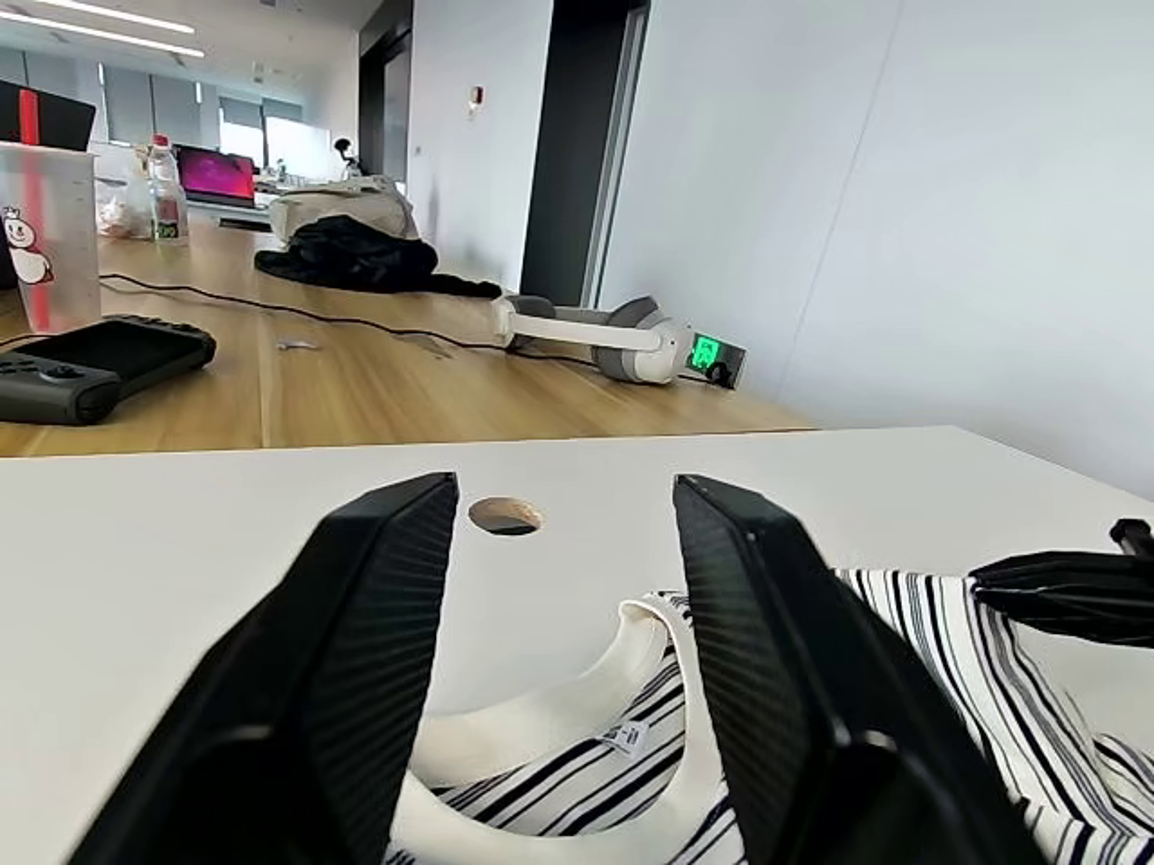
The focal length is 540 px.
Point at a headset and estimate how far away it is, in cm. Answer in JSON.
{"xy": [639, 343], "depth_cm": 75.1}
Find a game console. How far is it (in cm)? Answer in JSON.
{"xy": [65, 379], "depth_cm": 36.8}
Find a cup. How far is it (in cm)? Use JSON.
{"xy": [45, 181], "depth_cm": 48.1}
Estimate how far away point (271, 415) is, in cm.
45.2
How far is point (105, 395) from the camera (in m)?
0.385
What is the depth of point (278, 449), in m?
0.393
